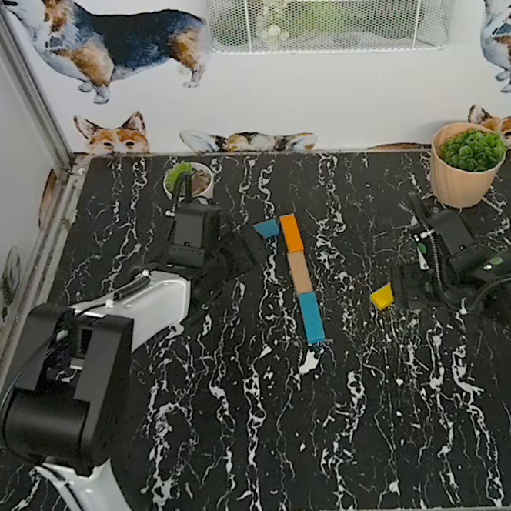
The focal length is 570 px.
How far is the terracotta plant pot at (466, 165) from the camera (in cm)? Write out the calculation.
Endpoints: (429, 165), (502, 165)
Physical size ≈ 13.3 cm
Size in the image = 502 − 429 = 73 px
Distance from the camera = focal length × physical size ÷ size in the image = 570 × 13.3 ÷ 73 = 103.8 cm
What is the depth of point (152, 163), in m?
1.239
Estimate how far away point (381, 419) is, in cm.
87.9
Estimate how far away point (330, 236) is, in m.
1.101
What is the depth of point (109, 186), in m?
1.191
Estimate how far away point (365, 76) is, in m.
1.138
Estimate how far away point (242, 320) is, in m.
0.988
